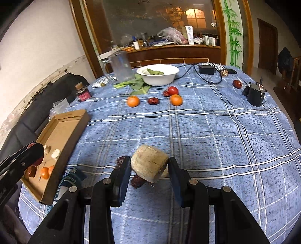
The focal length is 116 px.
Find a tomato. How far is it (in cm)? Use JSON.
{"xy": [173, 90], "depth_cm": 31.8}
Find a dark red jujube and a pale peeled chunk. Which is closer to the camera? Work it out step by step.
Dark red jujube: pixel (137, 183), depth ≈ 16.7 cm
Pale peeled chunk: pixel (149, 165), depth ≈ 9.9 cm
Comparison: 9.9 < 16.7
Closer to the camera: pale peeled chunk
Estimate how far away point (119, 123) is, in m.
0.294
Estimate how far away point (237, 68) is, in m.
0.420
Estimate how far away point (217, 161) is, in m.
0.169
